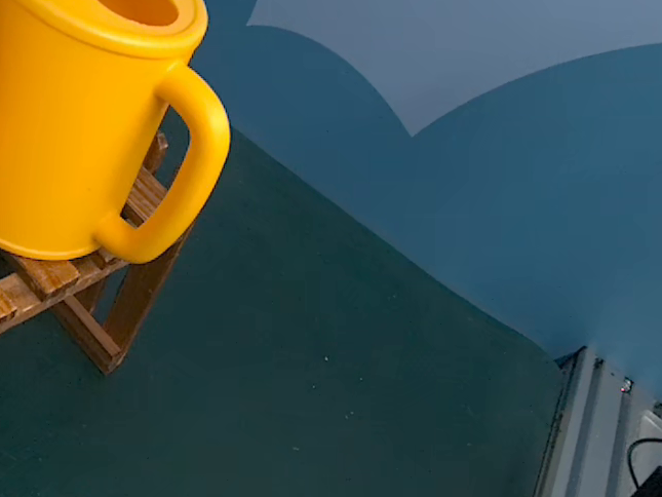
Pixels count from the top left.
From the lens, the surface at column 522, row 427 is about 66 cm away.
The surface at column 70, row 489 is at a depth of 39 cm.
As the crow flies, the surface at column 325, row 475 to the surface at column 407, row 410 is 11 cm.
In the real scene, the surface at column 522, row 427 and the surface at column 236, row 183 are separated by 29 cm, point to point.
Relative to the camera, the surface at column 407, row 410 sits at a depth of 59 cm.
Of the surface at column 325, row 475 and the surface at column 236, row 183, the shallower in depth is the surface at column 325, row 475.
